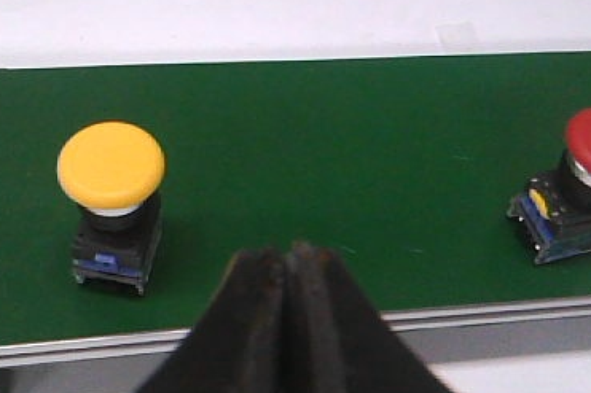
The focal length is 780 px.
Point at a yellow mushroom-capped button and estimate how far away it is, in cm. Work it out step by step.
Location: (110, 166)
Edges: (58, 165), (164, 165)
Size in the image = 164 - 58 = 106 px
Physical size ≈ 3.9 cm
Depth = focal length × physical size / size in the image = 780 × 3.9 / 106 = 28.7 cm
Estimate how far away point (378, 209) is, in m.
0.371
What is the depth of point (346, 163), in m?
0.385
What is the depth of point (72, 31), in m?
0.508
